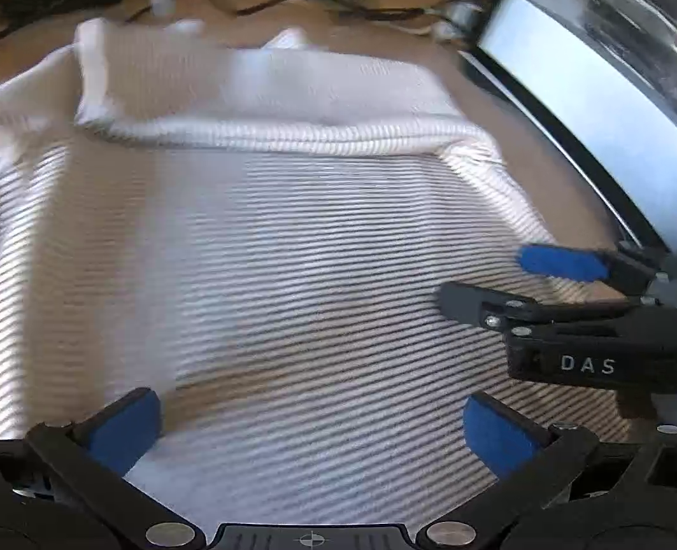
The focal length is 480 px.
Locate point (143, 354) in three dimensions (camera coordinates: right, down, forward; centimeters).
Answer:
(-6.8, 2.8, 15.4)

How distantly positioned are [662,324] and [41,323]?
0.734 feet

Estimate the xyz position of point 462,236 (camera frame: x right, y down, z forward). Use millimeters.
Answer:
(71, -22, 266)

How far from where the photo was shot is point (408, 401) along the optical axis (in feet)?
0.600

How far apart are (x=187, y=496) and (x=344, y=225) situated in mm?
150

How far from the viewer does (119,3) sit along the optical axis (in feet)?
1.097

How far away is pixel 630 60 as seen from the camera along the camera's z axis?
1.074 feet

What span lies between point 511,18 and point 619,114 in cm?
17.8

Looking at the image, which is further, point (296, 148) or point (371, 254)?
point (296, 148)

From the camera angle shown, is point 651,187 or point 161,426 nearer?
point 161,426

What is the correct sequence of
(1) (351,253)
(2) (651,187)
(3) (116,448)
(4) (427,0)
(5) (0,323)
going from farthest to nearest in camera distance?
1. (4) (427,0)
2. (2) (651,187)
3. (1) (351,253)
4. (5) (0,323)
5. (3) (116,448)

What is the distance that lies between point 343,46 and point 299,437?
402mm

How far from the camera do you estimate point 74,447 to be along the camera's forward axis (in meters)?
0.078

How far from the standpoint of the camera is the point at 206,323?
17.2cm

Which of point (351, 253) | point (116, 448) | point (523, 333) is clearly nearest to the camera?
point (116, 448)

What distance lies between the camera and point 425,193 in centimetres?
28.3

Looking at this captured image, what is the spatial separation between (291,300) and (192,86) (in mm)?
157

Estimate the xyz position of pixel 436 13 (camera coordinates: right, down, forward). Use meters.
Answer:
(0.122, -0.316, 0.501)

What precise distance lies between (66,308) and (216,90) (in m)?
0.176

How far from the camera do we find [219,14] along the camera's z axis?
0.387m

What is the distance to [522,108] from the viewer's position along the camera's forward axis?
44.9cm

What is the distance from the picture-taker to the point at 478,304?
198 millimetres

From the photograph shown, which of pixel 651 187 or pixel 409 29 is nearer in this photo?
pixel 651 187
